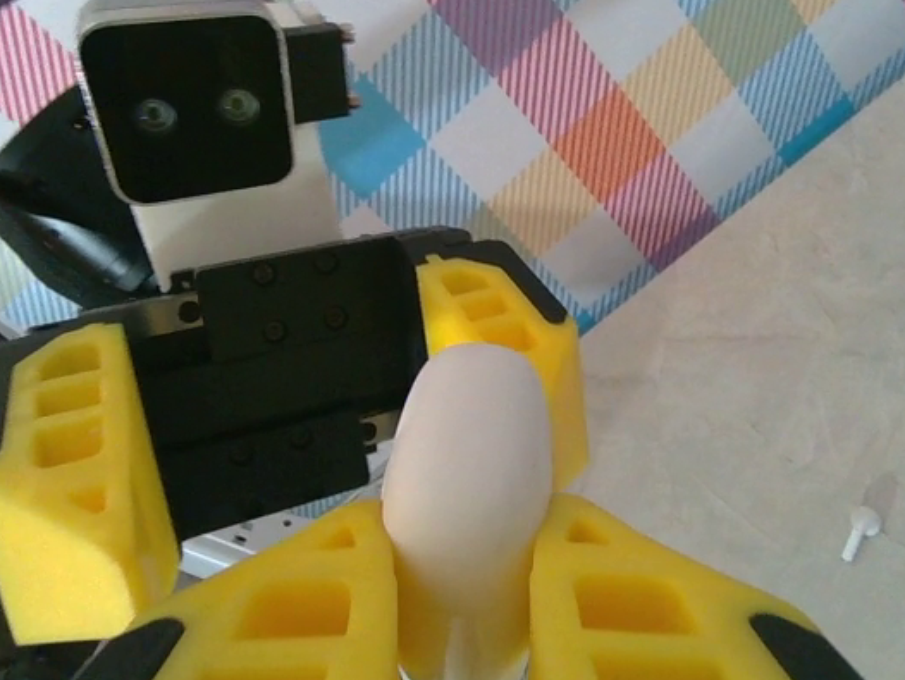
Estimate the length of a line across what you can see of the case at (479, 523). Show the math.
Actual span ~ 1.9 cm
Edge pixels: (382, 508), (537, 532)
Apparent span = sqrt((537 - 382)**2 + (532 - 508)**2) = 157 px
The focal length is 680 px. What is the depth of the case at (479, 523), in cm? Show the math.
Distance = focal length * actual span / apparent span = 680 * 1.9 / 157 = 8.2 cm
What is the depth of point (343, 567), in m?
0.073
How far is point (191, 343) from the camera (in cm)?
16.8
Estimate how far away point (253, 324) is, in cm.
17.0
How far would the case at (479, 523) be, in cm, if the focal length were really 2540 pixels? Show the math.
Distance = focal length * actual span / apparent span = 2540 * 1.9 / 157 = 30.7 cm
